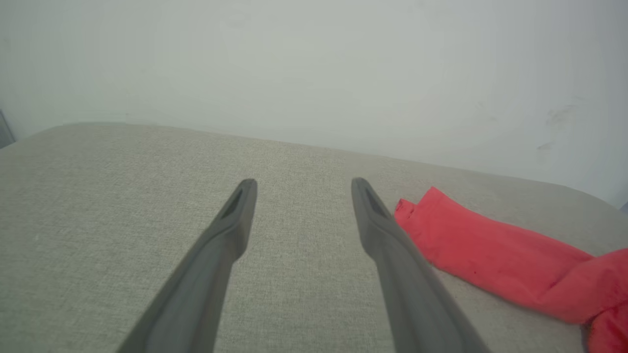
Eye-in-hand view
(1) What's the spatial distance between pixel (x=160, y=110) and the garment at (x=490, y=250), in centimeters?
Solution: 68.6 centimeters
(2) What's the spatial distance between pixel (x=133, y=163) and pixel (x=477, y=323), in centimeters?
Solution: 40.4 centimeters
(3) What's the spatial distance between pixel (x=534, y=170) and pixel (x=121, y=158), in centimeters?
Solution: 100.6 centimeters
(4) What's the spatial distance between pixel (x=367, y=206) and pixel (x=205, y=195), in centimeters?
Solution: 22.7 centimeters
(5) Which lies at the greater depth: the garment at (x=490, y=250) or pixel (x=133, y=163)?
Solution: pixel (x=133, y=163)
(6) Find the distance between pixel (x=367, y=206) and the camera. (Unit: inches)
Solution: 3.4 inches
